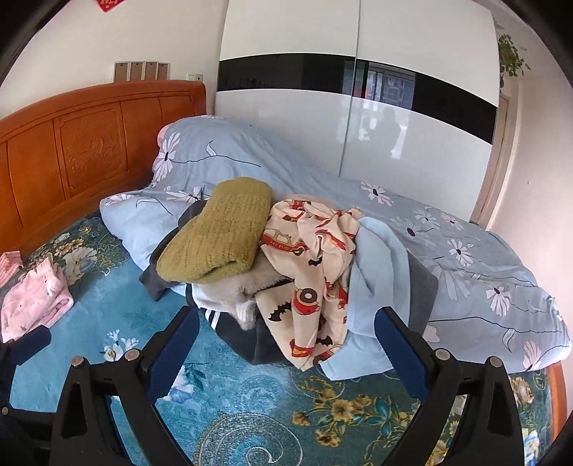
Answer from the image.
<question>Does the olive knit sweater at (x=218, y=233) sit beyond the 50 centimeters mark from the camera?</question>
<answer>No.</answer>
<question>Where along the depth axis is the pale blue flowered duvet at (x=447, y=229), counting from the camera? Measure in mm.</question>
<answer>750 millimeters.</answer>
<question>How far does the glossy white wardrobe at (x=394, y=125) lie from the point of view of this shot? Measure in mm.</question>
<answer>1078 millimeters.</answer>
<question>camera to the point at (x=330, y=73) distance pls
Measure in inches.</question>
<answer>50.1 inches.</answer>
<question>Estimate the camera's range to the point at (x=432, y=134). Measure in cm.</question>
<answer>99.0 centimeters.</answer>
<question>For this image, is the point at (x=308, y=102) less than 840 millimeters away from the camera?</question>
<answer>No.</answer>
